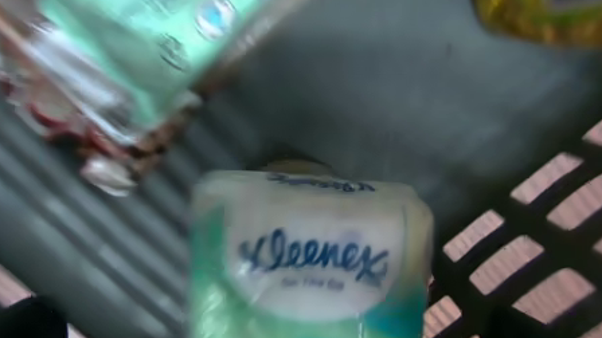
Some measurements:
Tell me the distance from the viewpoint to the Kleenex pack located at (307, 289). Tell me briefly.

About 3.5 inches.

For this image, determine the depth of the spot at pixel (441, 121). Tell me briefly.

7.7 inches.

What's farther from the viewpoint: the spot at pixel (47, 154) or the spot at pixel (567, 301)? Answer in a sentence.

The spot at pixel (47, 154) lies farther out.

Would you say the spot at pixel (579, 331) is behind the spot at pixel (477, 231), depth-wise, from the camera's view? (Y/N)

N

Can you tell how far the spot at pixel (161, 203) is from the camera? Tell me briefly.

7.8 inches or so.

